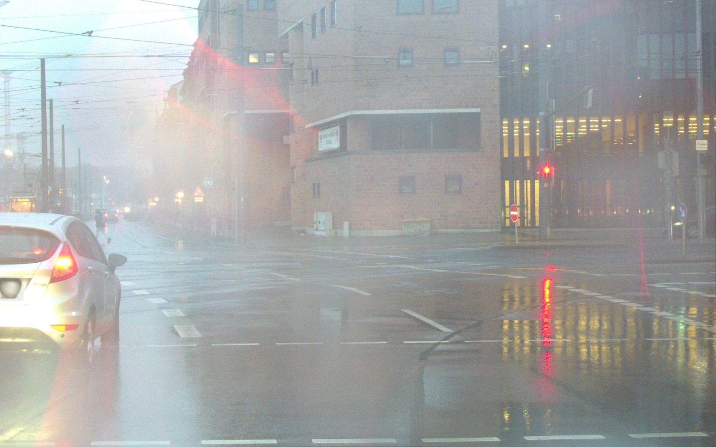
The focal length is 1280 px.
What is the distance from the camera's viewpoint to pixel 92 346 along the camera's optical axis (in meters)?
11.0

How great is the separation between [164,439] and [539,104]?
2343 inches

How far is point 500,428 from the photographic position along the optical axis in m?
8.77

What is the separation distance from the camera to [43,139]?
10793mm

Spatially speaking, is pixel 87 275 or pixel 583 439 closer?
pixel 583 439

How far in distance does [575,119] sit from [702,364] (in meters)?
24.9

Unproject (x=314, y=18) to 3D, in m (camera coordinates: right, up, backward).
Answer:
(-2.49, 12.23, -78.19)

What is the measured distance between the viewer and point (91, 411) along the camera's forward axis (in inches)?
426

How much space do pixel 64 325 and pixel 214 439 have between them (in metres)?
2.77

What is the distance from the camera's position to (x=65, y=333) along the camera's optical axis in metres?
10.8

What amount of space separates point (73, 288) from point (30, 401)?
100 cm

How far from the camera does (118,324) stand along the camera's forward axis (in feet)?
36.2

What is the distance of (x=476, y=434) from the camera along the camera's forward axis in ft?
27.6

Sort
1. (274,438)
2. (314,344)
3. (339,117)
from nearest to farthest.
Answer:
(274,438), (314,344), (339,117)

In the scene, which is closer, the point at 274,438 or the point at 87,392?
the point at 274,438

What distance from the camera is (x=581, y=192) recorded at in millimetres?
64735

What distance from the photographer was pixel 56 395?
1074cm

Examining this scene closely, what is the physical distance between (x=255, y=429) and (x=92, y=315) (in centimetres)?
298

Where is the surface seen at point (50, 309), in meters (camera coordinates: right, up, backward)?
(-2.58, -0.76, -10.80)

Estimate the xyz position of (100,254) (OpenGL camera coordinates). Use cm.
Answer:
(-219, -30, -1093)

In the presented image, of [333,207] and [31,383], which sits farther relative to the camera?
[333,207]

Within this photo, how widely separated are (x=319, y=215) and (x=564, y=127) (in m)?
23.7

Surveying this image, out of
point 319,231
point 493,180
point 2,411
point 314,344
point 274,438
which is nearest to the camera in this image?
point 274,438
